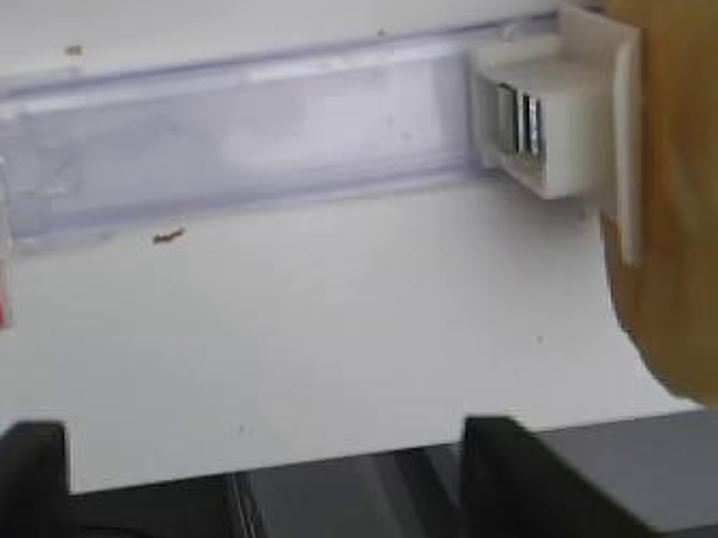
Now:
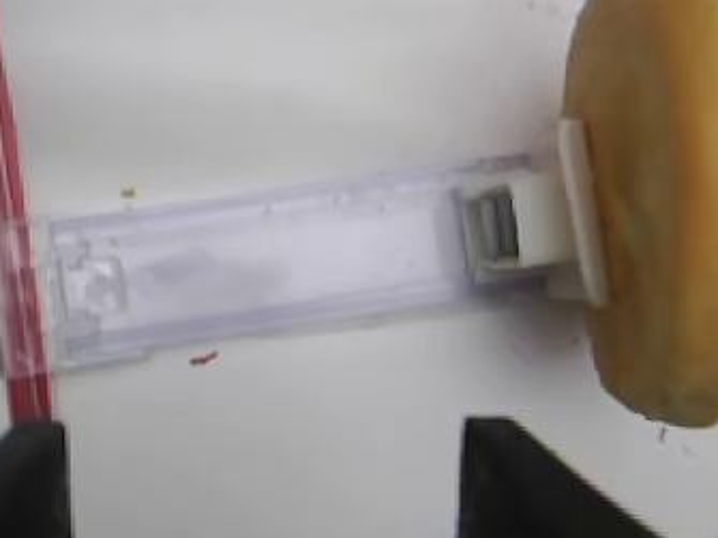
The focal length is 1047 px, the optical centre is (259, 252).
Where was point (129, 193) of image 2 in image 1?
[75, 51]
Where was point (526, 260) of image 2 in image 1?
[550, 188]
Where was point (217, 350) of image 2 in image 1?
[184, 227]
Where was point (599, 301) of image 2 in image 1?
[630, 258]
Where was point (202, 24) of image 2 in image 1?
out of view
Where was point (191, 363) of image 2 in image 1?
[155, 241]
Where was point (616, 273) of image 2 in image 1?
[658, 234]
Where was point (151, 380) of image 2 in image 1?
[110, 263]
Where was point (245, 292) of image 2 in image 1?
[216, 169]
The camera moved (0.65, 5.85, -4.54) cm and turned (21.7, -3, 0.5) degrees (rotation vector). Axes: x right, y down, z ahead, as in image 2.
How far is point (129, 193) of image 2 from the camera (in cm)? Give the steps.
Same point in image 1: (75, 51)
Lens distortion: small
With the camera's turn undone = (75, 51) rotated by (-21.7, 3, -0.5) degrees = (132, 454)
Disparity in y = 454 - 193 = 261 px
Pixels from centre = 454 - 252 = 202 px
Depth = (focal length · move down - pixels from centre · move ahead) / disparity = (1047 · 5.85 - 202 · (-4.54)) / 261 = (6124.95 - (-917.08)) / 261 = 7042.03 / 261 = 27.0 cm
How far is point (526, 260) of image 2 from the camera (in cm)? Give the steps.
Same point in image 1: (550, 188)
Lens distortion: small
With the camera's turn undone = (550, 188) rotated by (-21.7, 3, -0.5) degrees = (628, 596)
Disparity in y = 596 - 260 = 336 px
Pixels from centre = 596 - 252 = 344 px
Depth = (focal length · move down - pixels from centre · move ahead) / disparity = (1047 · 5.85 - 344 · (-4.54)) / 336 = (6124.95 - (-1561.76)) / 336 = 7686.71 / 336 = 22.9 cm
